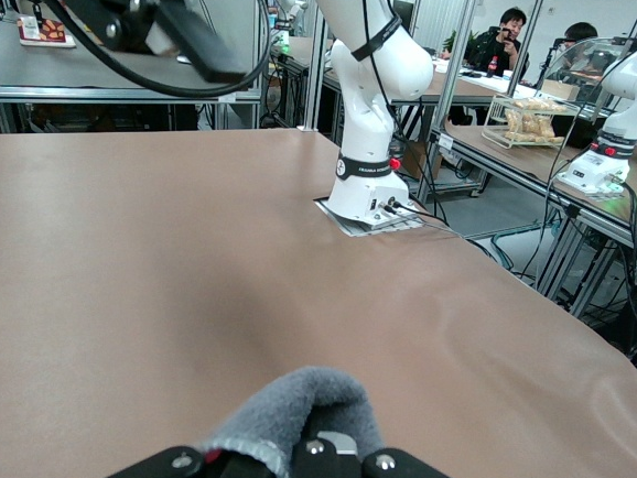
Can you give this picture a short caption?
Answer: Robot workstations in a busy lab
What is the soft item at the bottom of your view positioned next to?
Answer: It is right at your gripper's jaws, above the brown table.
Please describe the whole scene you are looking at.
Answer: A large, mostly bare brown table fills the view, with a grey cloth at my gripper in the foreground and a white robot arm mounted at the table's far edge. Behind it are more metal-framed workstations, another white arm, a rack holding packaged items, and cables. Two people are in the background, one of them holding something up near his face.
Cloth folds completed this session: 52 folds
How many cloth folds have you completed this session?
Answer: 52 folds
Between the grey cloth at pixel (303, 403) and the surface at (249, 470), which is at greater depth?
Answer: grey cloth at pixel (303, 403)
